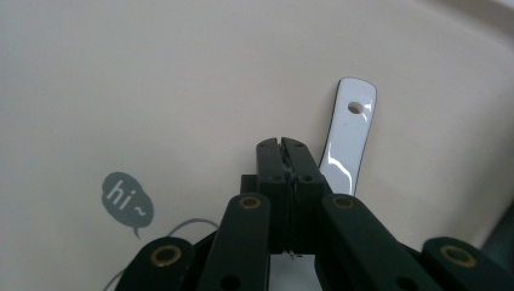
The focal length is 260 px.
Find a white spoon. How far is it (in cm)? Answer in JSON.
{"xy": [352, 130], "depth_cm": 12.1}
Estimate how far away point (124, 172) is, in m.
0.127
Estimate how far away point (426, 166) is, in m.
0.112
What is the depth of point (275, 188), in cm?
7.6
